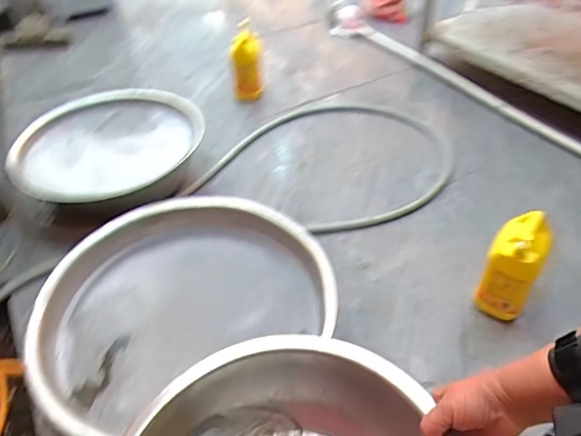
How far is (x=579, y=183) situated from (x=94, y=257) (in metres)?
1.638

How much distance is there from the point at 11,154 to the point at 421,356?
4.670 ft

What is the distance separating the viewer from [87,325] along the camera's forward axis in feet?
3.806

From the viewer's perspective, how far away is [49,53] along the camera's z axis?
8.283 feet

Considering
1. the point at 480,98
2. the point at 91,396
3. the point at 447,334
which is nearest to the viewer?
the point at 91,396

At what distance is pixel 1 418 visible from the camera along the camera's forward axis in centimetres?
128.0

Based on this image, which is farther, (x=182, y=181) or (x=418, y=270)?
(x=182, y=181)

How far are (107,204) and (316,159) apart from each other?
818mm

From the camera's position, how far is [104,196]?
1592mm

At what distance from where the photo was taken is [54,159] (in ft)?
5.247

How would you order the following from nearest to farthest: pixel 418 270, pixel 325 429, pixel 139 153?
1. pixel 325 429
2. pixel 418 270
3. pixel 139 153

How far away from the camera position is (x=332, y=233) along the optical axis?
164.4cm

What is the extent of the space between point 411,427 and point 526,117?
1.814 m

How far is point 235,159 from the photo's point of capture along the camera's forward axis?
1977 mm

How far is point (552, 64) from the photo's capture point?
1.946 meters

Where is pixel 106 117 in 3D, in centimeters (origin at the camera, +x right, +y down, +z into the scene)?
(-71.0, -39.0, 182.4)

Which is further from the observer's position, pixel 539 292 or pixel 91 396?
pixel 539 292

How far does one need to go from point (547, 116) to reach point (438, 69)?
1.917 feet

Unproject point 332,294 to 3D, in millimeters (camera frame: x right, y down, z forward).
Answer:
(110, 200, 1239)

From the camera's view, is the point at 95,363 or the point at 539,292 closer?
the point at 95,363

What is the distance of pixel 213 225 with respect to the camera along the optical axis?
55.09 inches

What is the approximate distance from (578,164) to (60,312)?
179.9 centimetres

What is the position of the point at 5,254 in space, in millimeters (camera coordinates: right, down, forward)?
(-996, 129, 1648)
